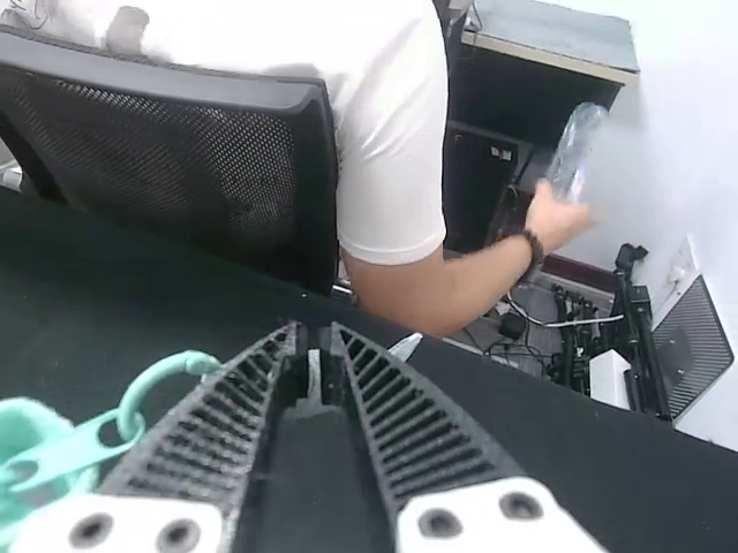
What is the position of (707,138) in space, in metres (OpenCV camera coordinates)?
(0.857, -0.329, 1.305)

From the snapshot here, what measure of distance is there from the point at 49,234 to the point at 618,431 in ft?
1.581

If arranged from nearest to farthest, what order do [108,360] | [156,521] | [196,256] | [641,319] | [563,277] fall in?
[156,521], [108,360], [196,256], [641,319], [563,277]

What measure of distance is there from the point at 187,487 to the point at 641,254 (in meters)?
1.687

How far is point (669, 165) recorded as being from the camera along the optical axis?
1392 millimetres

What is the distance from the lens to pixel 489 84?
1364 millimetres

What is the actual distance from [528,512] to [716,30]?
4.891 ft

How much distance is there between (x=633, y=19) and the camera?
4.268ft

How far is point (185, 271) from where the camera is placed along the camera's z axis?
1.438 ft

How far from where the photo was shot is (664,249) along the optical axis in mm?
1425

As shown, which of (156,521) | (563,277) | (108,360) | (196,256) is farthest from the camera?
(563,277)

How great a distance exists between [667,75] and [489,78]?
432 millimetres

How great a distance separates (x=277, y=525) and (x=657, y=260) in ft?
4.692

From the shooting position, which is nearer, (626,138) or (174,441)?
(174,441)

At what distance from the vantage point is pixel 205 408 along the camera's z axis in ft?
0.326

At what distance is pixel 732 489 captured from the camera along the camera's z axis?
345 millimetres

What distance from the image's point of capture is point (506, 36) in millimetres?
1226

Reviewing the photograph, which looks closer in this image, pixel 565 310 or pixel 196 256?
pixel 196 256

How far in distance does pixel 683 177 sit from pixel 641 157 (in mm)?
117

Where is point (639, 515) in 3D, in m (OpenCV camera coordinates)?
(0.171, 0.152, 0.324)

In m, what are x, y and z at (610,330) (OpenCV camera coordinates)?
(0.633, 0.153, 1.346)

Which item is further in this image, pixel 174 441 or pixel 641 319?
pixel 641 319

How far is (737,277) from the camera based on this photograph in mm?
1055
